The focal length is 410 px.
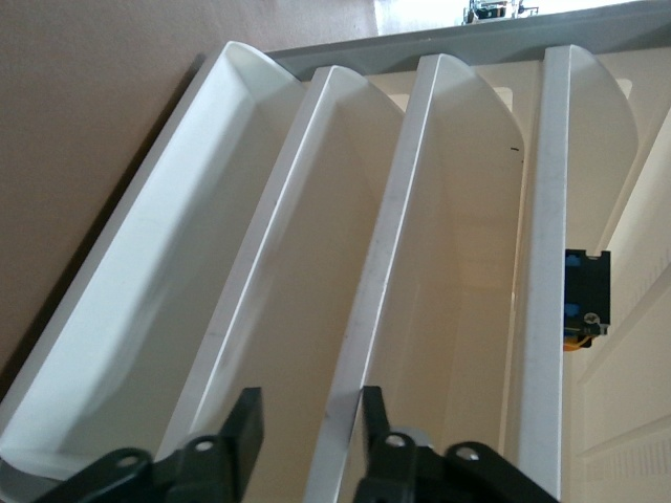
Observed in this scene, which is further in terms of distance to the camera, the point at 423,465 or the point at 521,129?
the point at 521,129

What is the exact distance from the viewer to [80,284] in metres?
0.194

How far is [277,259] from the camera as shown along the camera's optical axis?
0.213m

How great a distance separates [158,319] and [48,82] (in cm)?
12.9

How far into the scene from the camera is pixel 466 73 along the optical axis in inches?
9.17

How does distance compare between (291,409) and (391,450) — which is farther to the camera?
(291,409)

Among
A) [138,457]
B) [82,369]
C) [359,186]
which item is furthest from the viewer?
[359,186]

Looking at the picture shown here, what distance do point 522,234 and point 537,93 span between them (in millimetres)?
87

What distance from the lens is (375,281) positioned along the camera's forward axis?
0.176 m

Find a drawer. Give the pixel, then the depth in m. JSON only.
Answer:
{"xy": [347, 347], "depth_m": 0.163}

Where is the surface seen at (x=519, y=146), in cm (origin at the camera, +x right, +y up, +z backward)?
(11.8, 7.2, -26.4)

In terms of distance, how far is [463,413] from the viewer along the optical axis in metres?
0.400

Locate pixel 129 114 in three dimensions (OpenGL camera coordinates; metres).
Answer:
(-0.118, 0.080, -0.227)

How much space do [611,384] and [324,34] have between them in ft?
1.385

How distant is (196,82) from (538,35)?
19.8cm

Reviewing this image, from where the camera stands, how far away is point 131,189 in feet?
0.717

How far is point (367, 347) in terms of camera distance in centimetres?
16.2

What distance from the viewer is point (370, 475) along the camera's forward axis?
96mm
